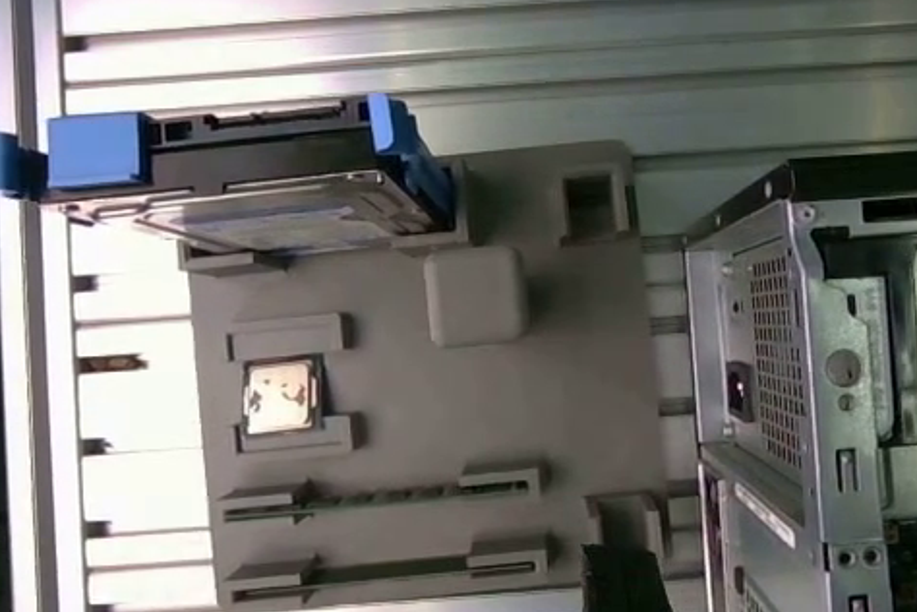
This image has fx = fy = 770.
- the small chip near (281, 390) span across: 3.3 centimetres
